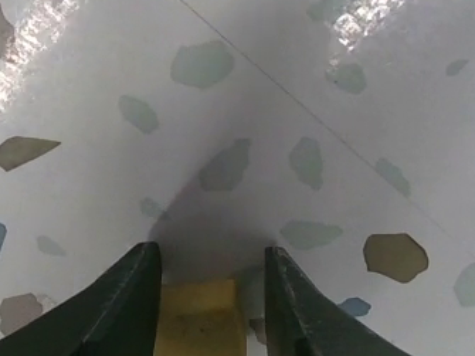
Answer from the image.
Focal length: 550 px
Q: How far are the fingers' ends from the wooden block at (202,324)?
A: 1.8cm
